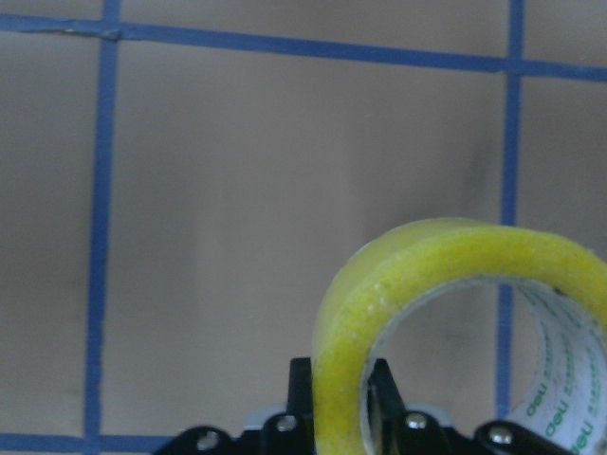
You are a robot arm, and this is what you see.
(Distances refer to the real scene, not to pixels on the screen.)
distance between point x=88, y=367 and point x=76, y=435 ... 4.0cm
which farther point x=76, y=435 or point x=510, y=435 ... Point x=76, y=435
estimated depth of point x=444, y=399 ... 26.9cm
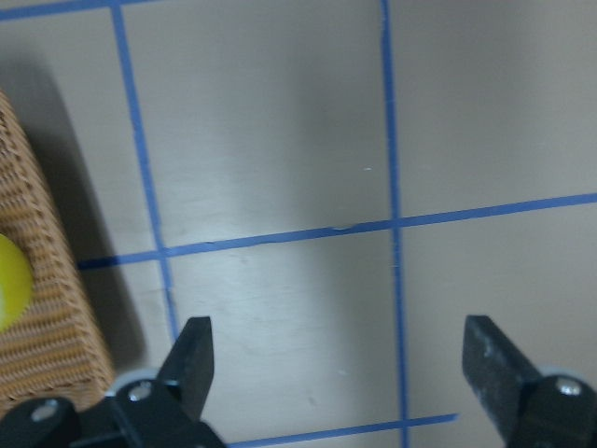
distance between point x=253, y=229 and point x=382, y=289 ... 15.0cm
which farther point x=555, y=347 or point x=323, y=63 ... Point x=555, y=347
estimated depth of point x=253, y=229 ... 43.7cm
